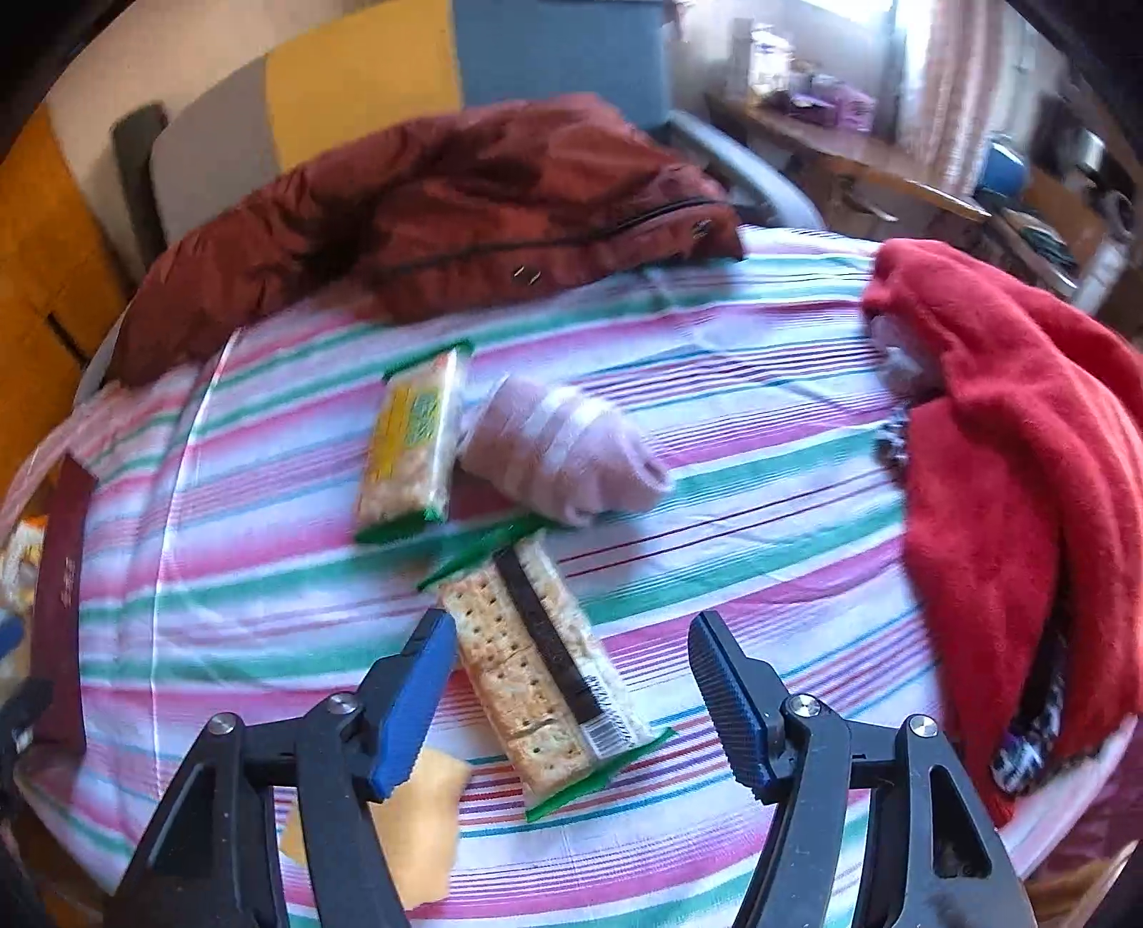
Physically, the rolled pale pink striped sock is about 9.0 cm in length.
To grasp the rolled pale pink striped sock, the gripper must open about 5.5 cm.
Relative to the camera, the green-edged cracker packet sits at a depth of 19.5 cm.
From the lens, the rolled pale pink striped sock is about 17.4 cm away.
